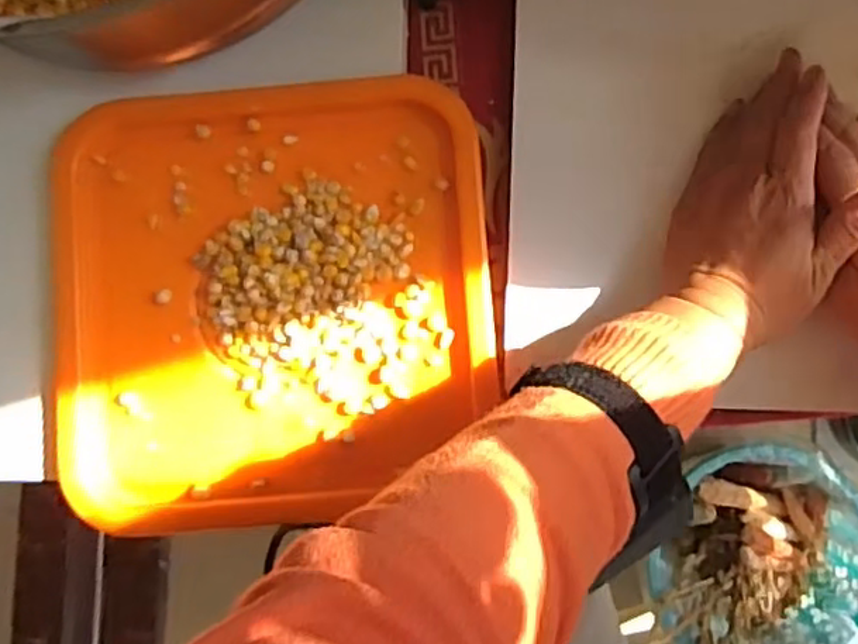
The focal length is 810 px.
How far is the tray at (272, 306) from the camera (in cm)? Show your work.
Edge pixels: (278, 85), (278, 526)
True span ≈ 24.8 cm
Apparent span = 526 - 85 = 441 px
Distance from the camera = focal length · true span / apparent span = 810 · 24.8 / 441 = 45.6 cm
